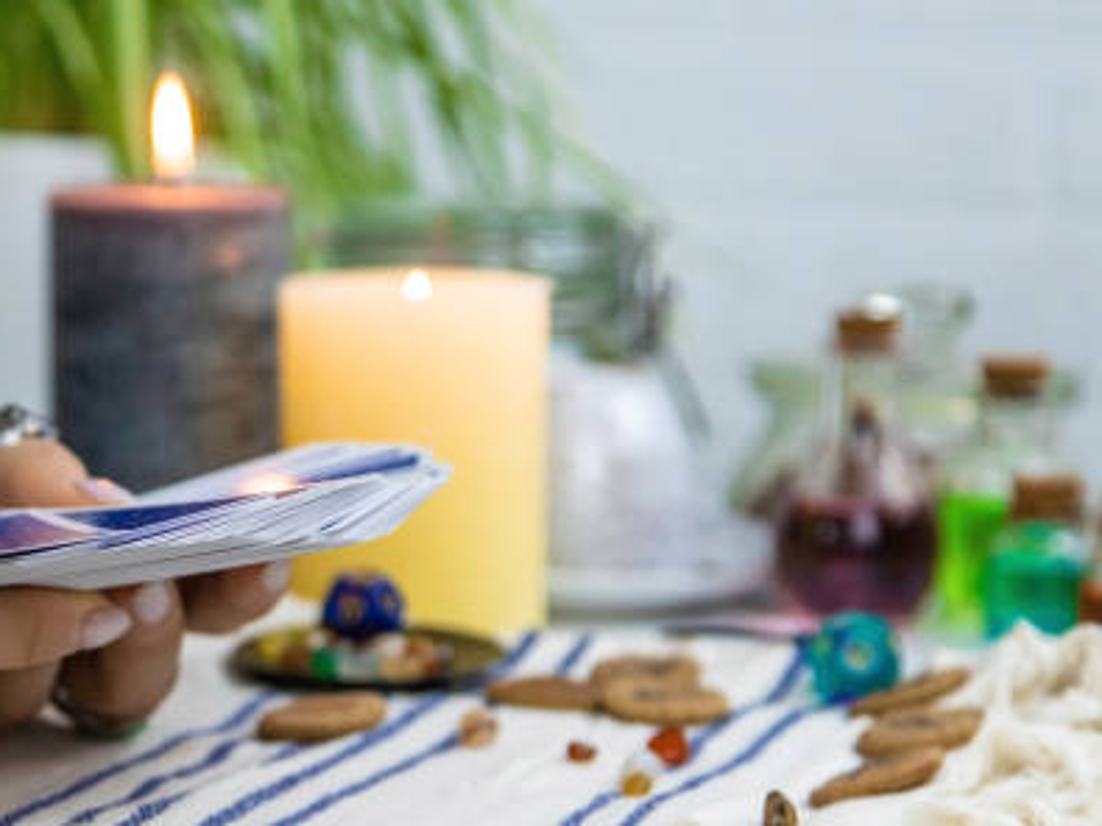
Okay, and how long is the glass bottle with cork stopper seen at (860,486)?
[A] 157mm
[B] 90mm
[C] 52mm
B
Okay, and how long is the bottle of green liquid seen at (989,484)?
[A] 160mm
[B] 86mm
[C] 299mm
B
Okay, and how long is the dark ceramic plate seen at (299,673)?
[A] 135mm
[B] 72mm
B
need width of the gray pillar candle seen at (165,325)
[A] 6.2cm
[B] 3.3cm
A
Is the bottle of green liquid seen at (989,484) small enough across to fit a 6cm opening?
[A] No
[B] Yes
B
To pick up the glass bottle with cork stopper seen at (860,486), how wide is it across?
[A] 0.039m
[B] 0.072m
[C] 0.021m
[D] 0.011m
A
